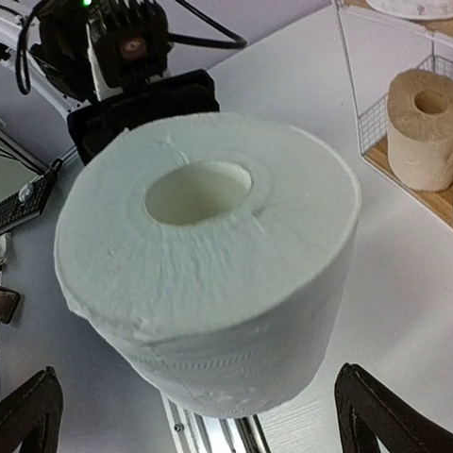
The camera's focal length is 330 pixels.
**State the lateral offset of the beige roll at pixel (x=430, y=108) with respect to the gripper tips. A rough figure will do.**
Right 27 cm

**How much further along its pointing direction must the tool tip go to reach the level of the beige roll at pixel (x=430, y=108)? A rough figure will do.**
26 cm

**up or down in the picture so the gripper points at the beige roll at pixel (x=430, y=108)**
Up

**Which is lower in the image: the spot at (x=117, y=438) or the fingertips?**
The spot at (x=117, y=438)

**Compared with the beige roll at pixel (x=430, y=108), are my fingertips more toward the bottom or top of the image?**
Bottom

